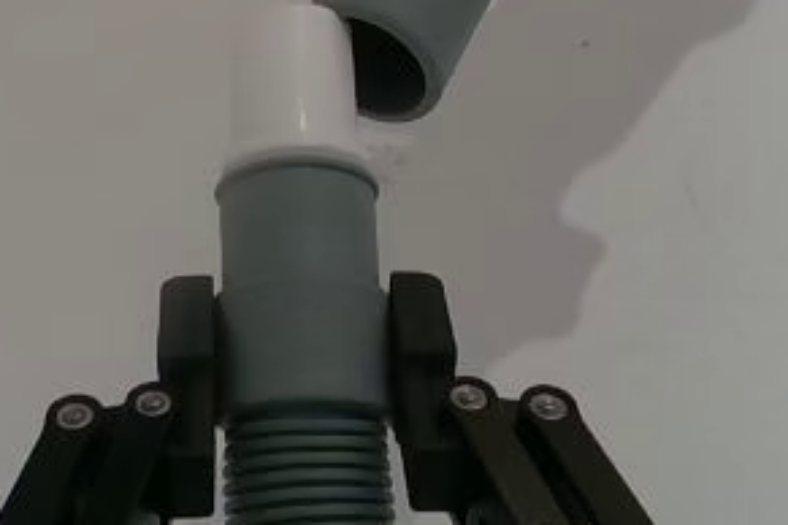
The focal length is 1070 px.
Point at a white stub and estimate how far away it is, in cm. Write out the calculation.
Position in the image: (293, 85)
Edge pixels: (232, 93), (353, 86)
Apparent size = sqrt((353 - 232)**2 + (93 - 86)**2) = 121 px
True size ~ 2.0 cm
Depth = focal length * true size / apparent size = 1070 * 2.0 / 121 = 17.7 cm
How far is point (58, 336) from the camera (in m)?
0.349
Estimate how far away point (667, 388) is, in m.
0.289
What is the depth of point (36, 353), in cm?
34.7
